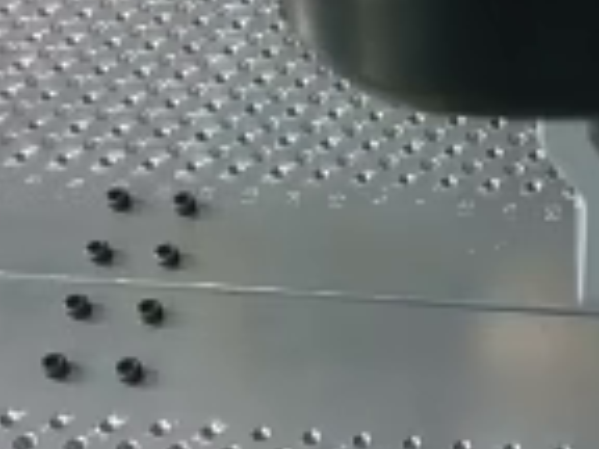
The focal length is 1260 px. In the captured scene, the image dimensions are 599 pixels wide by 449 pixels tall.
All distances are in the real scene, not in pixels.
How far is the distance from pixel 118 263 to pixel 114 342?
1.67 inches

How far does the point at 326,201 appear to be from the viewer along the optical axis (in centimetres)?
58.7

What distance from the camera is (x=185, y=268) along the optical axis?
22.57 inches

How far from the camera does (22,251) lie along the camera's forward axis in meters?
0.590

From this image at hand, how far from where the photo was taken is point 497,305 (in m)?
0.538

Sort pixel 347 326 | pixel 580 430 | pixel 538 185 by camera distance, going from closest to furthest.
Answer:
pixel 580 430
pixel 347 326
pixel 538 185

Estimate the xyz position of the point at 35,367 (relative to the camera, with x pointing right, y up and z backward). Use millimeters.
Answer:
(-105, -59, -547)

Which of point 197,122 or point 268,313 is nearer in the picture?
point 268,313

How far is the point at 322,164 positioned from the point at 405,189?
43 mm

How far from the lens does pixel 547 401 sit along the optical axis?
0.505 meters

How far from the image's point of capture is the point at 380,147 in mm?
605

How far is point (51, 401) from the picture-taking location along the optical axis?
536 millimetres

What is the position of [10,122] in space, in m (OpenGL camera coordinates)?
(-0.135, 0.049, -0.643)

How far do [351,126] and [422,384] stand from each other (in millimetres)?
152

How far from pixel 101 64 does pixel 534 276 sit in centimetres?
25.3

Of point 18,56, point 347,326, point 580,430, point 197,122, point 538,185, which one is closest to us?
point 580,430

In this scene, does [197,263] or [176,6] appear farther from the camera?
[176,6]

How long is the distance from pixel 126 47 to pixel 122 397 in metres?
0.211

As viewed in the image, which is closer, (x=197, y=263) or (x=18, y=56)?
(x=197, y=263)

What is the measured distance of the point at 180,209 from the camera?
23.35 inches

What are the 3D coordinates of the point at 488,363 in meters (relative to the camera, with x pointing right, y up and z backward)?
(0.077, -0.058, -0.520)

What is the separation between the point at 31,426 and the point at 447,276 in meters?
0.178

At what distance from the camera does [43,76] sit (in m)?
0.661
